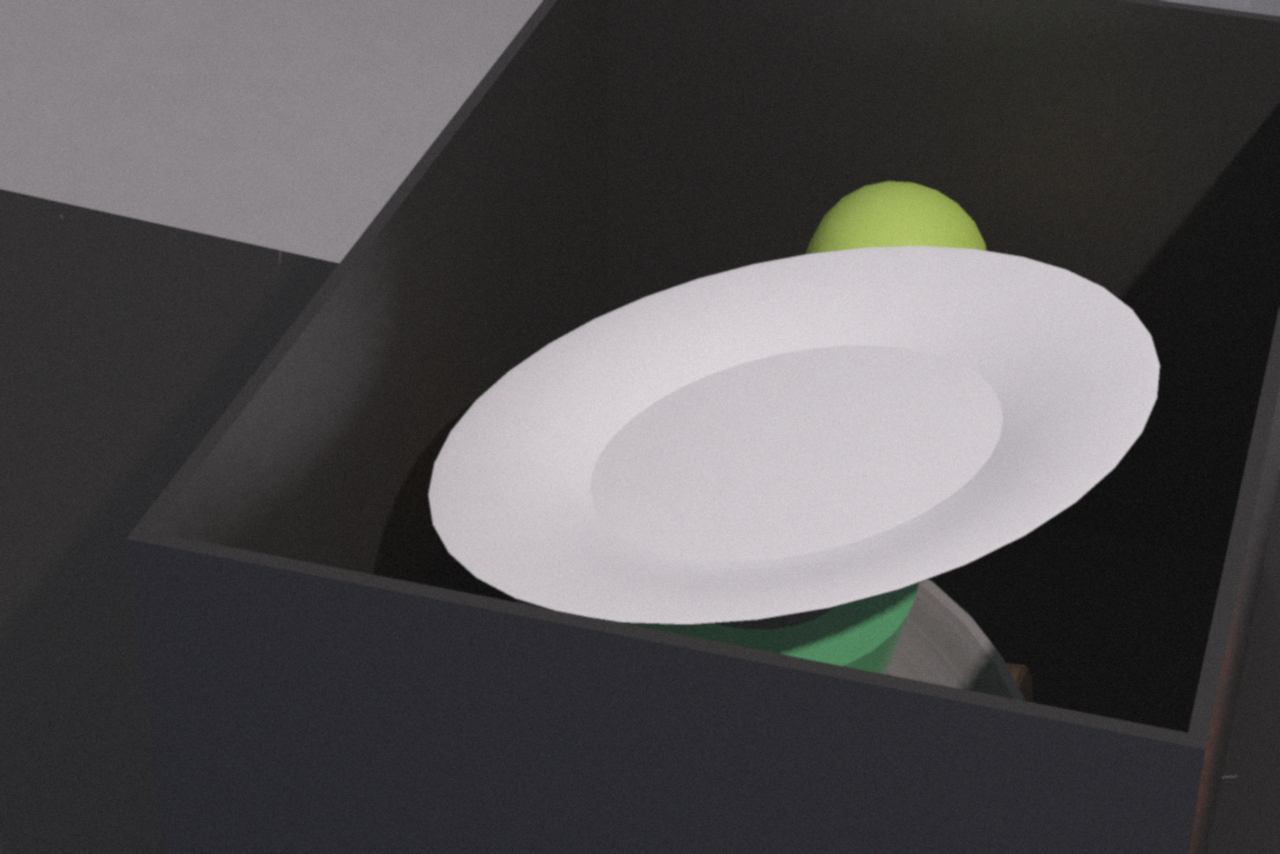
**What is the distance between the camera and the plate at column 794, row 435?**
about 796 mm

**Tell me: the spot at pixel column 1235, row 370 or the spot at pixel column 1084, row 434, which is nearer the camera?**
the spot at pixel column 1084, row 434

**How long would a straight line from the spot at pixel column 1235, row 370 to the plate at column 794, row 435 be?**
about 256 mm

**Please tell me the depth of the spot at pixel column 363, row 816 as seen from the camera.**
about 697 mm

